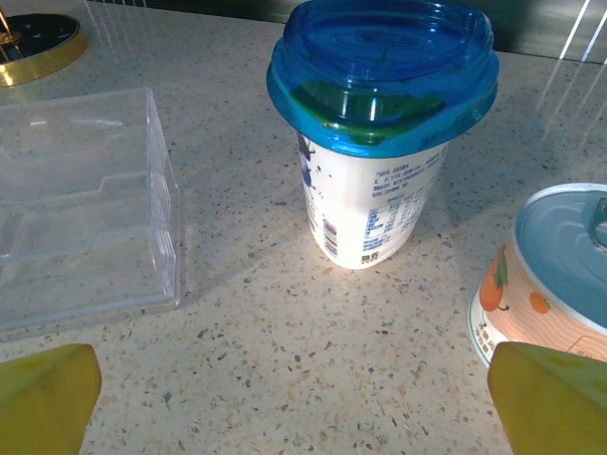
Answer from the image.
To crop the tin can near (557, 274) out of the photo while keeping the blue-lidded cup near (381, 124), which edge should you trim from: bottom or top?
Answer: bottom
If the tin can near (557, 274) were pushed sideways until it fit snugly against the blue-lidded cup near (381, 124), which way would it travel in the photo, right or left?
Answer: left
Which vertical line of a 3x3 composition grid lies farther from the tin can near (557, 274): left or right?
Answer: left
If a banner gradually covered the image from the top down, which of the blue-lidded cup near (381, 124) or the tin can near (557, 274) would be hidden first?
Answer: the blue-lidded cup
